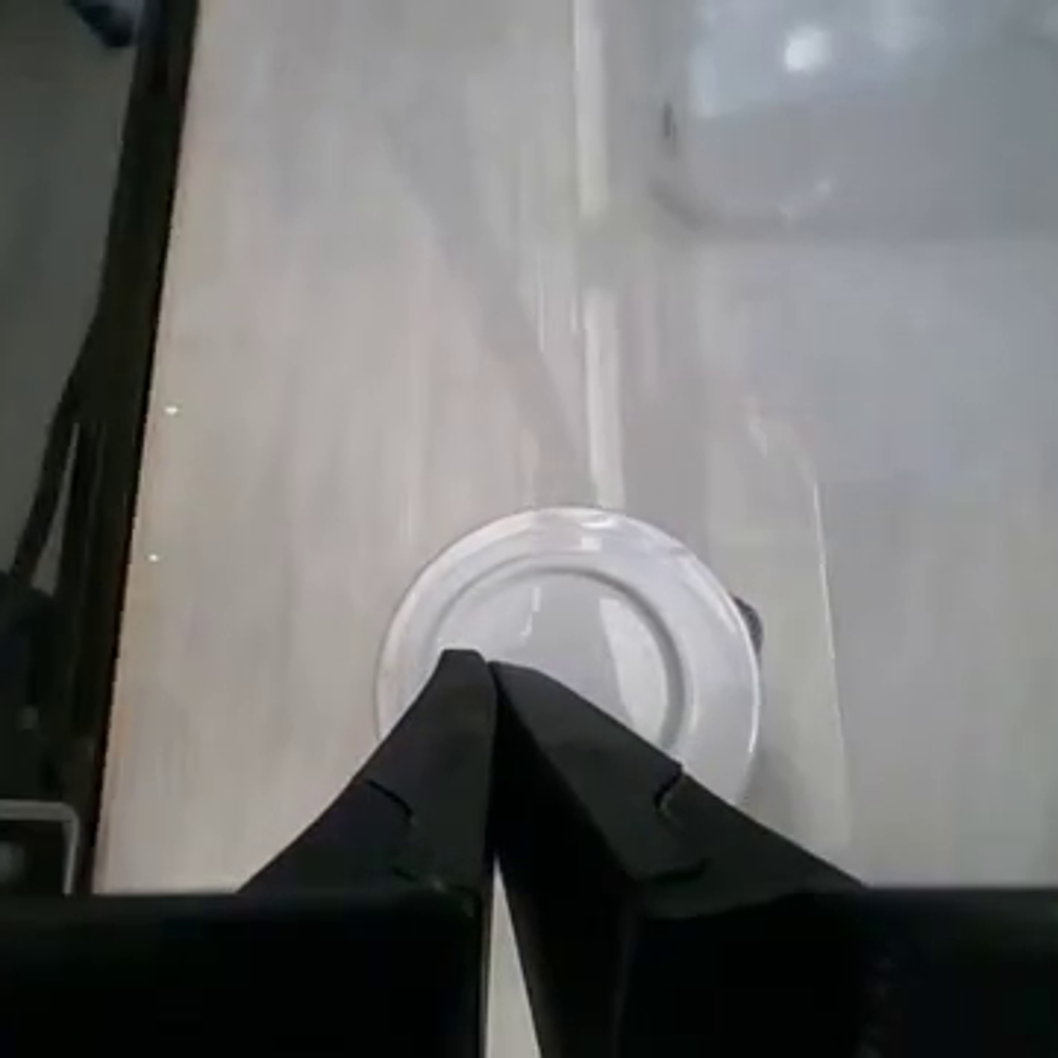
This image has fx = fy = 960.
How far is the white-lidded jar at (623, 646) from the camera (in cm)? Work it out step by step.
Actual span ≈ 7.5 cm
Edge pixels: (401, 603), (759, 673)
Span in pixels = √((759 - 401)² + (673 - 603)²) = 365 px
Distance = focal length · actual span / span in pixels = 960 · 7.5 / 365 = 19.7 cm
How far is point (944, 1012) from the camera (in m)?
0.04
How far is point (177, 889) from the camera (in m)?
0.22
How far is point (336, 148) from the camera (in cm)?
24.3
